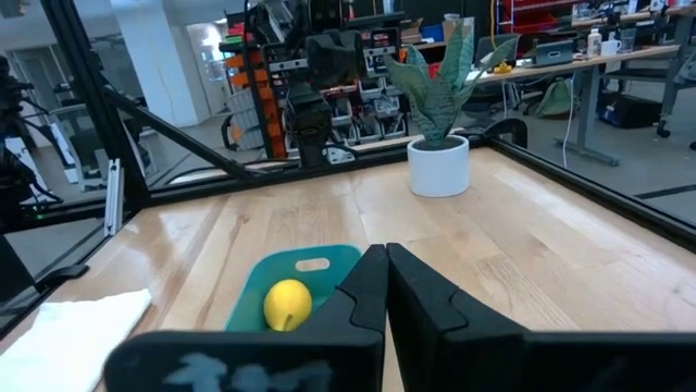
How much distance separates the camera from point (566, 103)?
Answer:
315.1 cm
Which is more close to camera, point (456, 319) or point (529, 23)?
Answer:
point (456, 319)
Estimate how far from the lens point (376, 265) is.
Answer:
8.7 cm
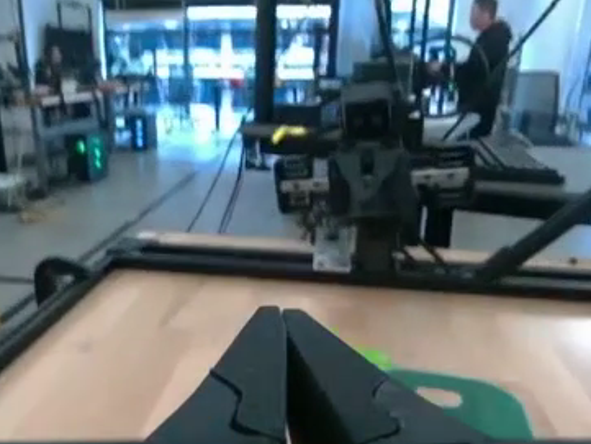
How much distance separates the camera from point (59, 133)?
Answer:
398.0 cm
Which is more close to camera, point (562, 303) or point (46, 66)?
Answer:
point (562, 303)
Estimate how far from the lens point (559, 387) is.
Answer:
49.8 cm
